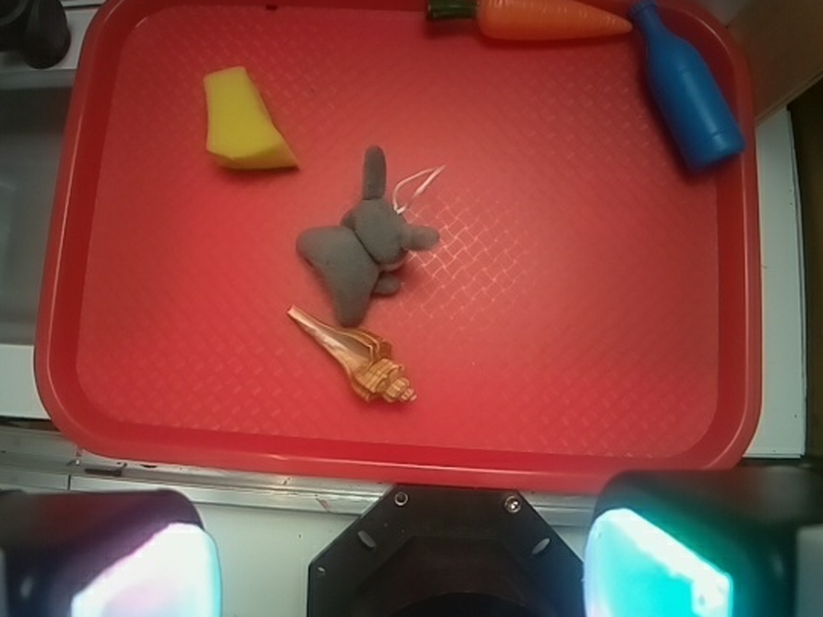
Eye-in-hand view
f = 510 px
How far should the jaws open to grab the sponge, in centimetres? 3.9cm, roughly.
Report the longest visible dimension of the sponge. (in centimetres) Around 6.1cm, longest side.
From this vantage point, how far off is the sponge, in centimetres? That's 27.3cm.
